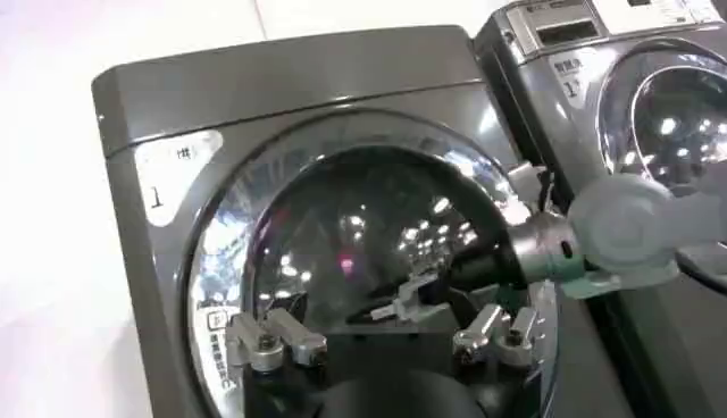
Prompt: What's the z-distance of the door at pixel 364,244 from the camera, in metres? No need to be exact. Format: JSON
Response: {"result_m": 0.58}

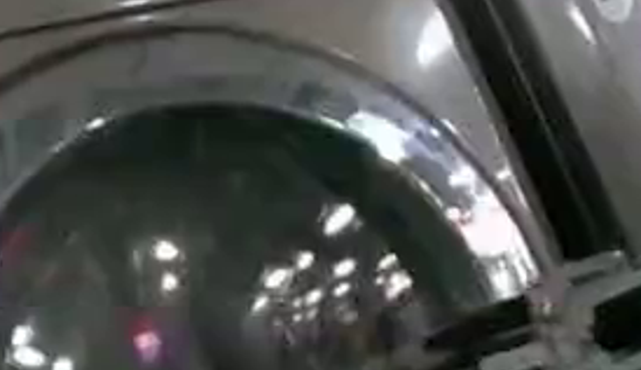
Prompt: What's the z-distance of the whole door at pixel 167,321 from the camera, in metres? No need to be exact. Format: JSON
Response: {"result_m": 0.56}

